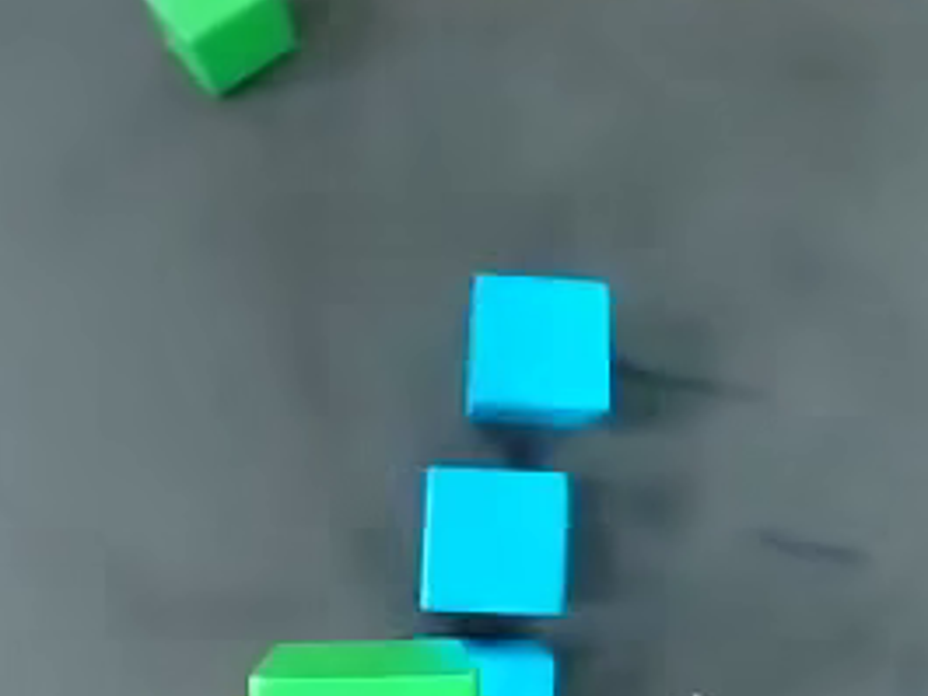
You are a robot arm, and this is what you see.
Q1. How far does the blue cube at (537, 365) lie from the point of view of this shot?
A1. It's 15.7 centimetres away.

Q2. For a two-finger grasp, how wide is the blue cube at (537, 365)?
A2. 3.1 centimetres

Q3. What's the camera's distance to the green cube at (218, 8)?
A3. Estimated at 17.5 centimetres.

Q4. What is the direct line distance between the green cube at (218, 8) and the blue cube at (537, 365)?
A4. They're about 13.1 centimetres apart.

